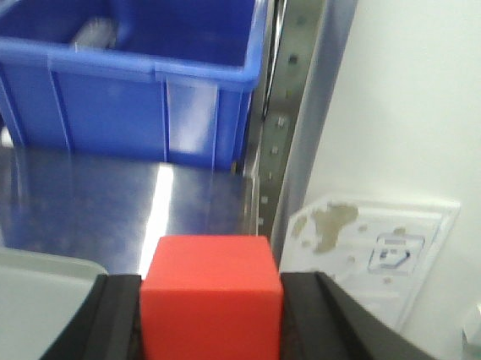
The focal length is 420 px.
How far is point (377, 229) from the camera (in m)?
0.831
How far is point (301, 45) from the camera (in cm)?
58.3
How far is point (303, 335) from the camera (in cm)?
8.7
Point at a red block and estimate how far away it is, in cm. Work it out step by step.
Position in the image: (211, 289)
Edge pixels: (141, 319), (279, 321)
Size in the image = √((279 - 141)² + (321 - 319)²) = 138 px
Real size ≈ 3.2 cm
Distance = focal length · real size / size in the image = 420 · 3.2 / 138 = 9.7 cm
